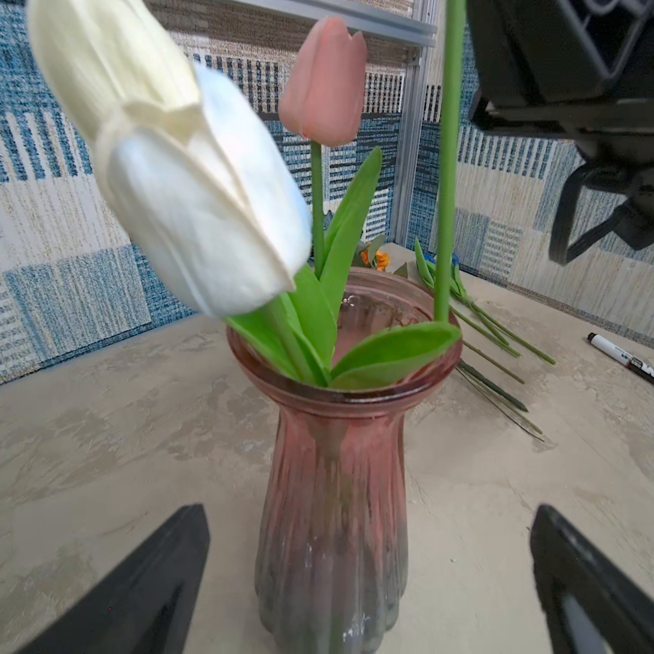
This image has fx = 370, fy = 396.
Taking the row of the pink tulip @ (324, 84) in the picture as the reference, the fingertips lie below it.
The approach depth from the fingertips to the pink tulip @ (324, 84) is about 108 millimeters.
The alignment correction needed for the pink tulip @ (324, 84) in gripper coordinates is 18 millimeters left and 100 millimeters up.
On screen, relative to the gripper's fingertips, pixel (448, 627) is lower.
